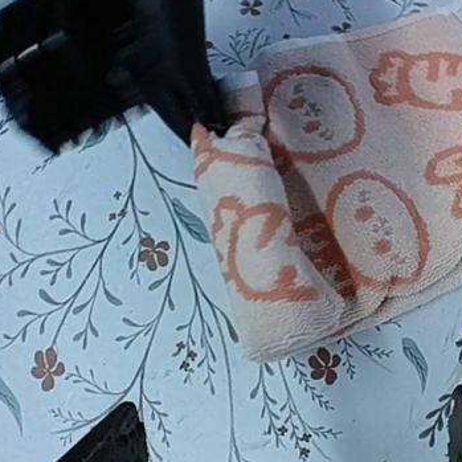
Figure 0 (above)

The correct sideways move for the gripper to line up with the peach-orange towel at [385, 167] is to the right.
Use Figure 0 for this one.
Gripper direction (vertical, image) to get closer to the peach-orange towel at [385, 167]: up.
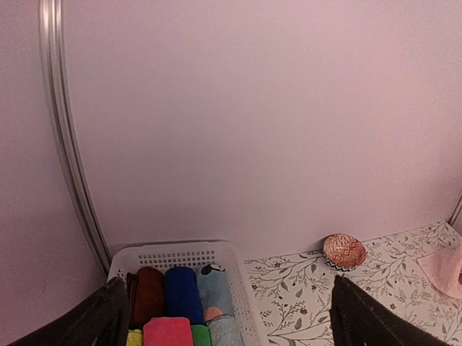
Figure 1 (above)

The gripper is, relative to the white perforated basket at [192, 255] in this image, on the right.
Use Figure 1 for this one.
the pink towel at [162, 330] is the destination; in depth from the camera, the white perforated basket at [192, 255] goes closer
